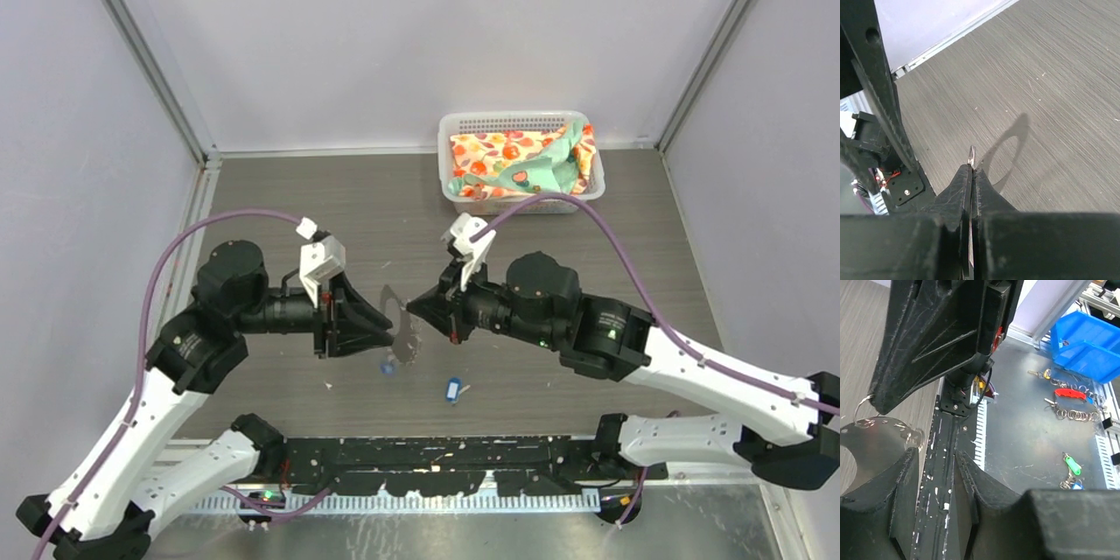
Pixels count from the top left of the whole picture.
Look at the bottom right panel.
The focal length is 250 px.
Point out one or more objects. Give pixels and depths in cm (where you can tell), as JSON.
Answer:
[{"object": "keyring", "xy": [856, 411]}, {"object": "blue bin", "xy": [1094, 347], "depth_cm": 78.0}]

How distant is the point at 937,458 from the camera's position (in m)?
0.51

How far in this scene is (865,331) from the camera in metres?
0.58

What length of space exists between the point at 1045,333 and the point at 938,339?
79.1cm

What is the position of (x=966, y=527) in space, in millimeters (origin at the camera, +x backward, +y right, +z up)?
(-80, -4, -34)

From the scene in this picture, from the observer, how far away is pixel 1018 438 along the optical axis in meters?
0.63

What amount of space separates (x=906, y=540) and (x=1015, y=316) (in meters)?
0.83

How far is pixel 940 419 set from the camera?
0.56 metres

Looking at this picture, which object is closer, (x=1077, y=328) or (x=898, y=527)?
(x=898, y=527)

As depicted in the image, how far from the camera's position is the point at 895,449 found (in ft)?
1.55

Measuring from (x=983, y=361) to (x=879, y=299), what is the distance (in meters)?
0.38

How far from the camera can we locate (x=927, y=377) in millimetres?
162

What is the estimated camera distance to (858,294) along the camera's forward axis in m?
0.64

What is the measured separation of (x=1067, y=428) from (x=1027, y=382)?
16.7cm

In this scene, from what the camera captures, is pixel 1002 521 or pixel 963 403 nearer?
pixel 1002 521

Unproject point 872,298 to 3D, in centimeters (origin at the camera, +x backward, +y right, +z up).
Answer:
(-64.9, -29.2, 33.3)

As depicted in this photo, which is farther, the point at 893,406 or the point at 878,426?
the point at 878,426

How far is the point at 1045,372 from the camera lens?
0.80 metres
